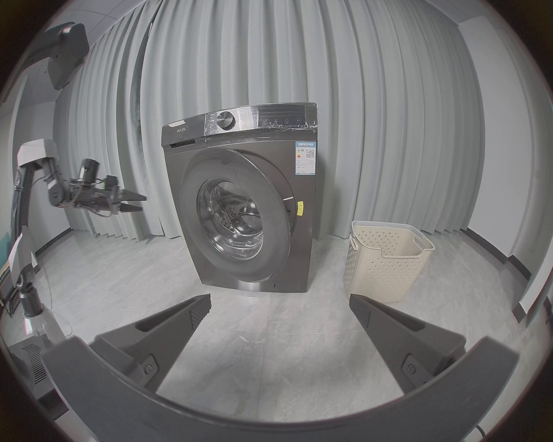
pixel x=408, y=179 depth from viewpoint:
38.6 inches
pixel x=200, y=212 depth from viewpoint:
22.4 inches
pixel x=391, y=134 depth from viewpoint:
33.5 inches
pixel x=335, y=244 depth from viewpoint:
45.8 inches
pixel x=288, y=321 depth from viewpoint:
23.9 inches
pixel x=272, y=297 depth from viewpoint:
28.9 inches
